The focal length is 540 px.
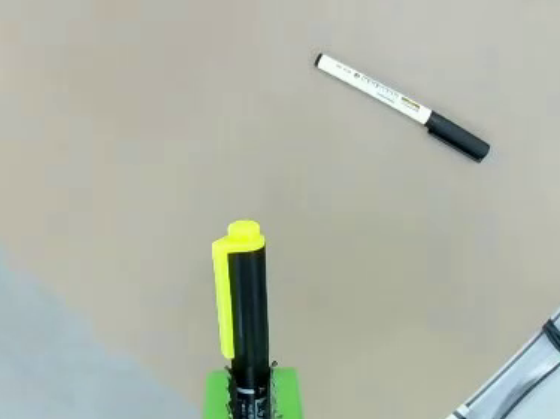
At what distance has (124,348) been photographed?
43.7 centimetres

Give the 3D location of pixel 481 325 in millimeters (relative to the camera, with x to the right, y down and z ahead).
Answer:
(162, 91, 405)

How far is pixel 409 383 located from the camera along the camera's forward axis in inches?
16.55

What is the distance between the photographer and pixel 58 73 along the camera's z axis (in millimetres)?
392

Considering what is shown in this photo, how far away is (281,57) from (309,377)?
0.252 m

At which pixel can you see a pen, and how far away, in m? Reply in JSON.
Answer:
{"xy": [250, 327], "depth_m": 0.132}

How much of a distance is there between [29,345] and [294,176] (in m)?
1.363

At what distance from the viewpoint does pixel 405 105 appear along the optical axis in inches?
14.66

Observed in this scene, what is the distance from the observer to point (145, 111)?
39.3cm

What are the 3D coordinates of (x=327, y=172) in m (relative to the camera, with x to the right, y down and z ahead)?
(0.035, -0.027, 0.391)

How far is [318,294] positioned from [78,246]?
0.652ft

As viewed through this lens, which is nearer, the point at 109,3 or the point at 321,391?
the point at 109,3

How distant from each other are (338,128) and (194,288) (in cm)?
16.6

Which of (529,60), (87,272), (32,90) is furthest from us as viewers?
(87,272)

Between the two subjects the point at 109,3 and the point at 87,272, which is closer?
the point at 109,3

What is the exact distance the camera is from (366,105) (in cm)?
37.8

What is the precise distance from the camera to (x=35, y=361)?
145.9 centimetres

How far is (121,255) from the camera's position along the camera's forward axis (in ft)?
1.375
